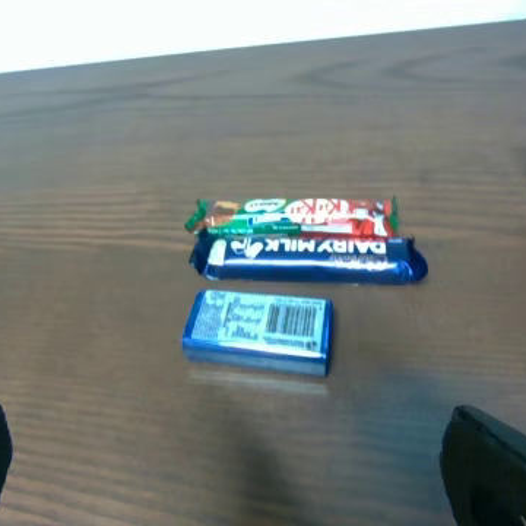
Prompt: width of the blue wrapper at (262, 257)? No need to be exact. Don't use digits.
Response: One inch

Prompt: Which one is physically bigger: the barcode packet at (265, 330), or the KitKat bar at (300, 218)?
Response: The KitKat bar

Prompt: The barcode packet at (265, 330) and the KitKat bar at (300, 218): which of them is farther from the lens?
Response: The KitKat bar

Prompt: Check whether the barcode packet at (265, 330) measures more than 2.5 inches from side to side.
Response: No

